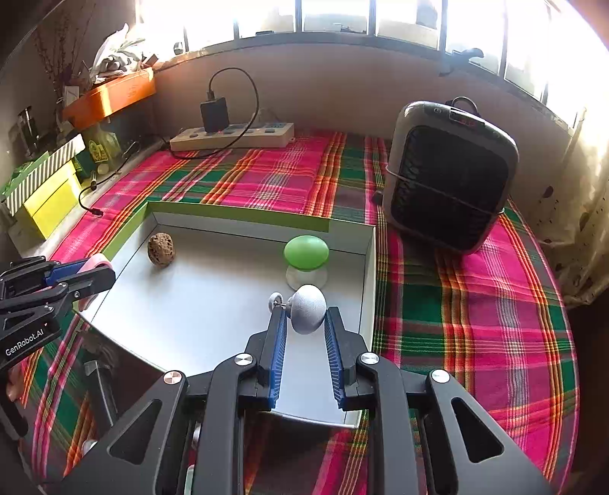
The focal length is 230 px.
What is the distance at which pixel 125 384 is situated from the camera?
124mm

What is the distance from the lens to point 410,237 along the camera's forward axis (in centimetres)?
22.3

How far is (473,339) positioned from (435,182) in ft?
0.447

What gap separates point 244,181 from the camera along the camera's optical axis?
0.297m

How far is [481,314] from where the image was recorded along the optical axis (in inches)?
6.37

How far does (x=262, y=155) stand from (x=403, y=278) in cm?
28.7

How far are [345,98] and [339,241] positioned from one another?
1.157 feet

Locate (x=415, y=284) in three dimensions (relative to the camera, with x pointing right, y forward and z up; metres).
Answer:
(0.098, 0.187, -0.025)

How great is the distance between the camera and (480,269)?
195 millimetres

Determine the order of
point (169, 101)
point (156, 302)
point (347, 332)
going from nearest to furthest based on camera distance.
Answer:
point (347, 332) → point (156, 302) → point (169, 101)

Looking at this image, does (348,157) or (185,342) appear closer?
(185,342)

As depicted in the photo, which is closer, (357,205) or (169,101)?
(357,205)

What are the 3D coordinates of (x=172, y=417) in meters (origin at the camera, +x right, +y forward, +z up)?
(-0.036, 0.046, -0.045)

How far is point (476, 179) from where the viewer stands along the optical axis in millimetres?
144

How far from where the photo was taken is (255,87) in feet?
1.274

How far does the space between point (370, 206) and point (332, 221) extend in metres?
0.094

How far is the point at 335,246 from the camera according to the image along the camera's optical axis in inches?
8.12
